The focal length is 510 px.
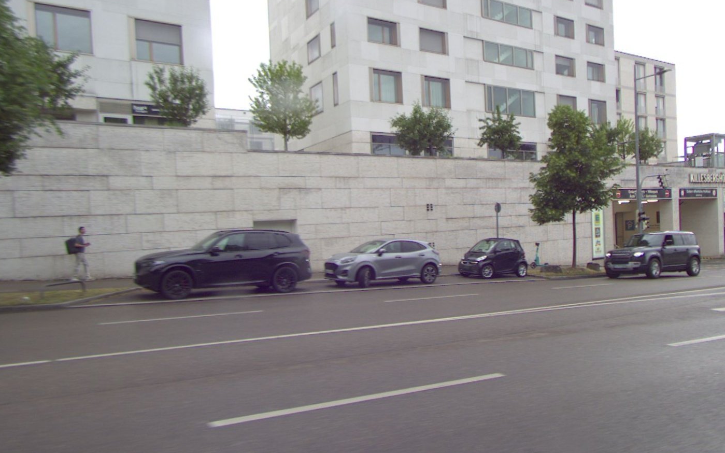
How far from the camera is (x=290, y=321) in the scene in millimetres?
8876

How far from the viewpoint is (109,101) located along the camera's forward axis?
2366 centimetres

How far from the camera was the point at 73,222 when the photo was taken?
18590 mm

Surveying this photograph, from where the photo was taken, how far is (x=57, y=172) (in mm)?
18372

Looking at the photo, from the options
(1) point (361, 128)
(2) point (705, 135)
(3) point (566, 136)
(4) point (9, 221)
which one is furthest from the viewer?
(2) point (705, 135)

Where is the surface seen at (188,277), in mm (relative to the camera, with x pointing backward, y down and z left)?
(-13597, 1292, 4581)

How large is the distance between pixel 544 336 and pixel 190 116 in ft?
73.1

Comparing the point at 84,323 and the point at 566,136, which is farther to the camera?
the point at 566,136

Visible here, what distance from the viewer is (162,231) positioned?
20.1m

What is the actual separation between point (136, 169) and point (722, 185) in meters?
45.6

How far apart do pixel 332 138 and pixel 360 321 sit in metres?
24.0

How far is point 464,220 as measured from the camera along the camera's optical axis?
2791 cm

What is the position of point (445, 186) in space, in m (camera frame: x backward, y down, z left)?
(-27.30, -2.07, -4.49)

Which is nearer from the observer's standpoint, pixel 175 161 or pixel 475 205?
pixel 175 161

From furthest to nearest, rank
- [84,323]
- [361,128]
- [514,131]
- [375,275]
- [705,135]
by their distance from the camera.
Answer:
1. [705,135]
2. [514,131]
3. [361,128]
4. [375,275]
5. [84,323]

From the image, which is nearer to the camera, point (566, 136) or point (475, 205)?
point (566, 136)

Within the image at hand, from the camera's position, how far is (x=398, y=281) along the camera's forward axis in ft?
57.6

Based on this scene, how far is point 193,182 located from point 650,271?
18494 mm

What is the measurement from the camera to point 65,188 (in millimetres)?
18520

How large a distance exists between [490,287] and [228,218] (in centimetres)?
1159

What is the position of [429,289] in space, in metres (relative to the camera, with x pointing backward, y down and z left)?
(-14.50, 1.74, -1.93)

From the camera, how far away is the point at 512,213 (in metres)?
29.8

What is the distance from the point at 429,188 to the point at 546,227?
9.31 metres
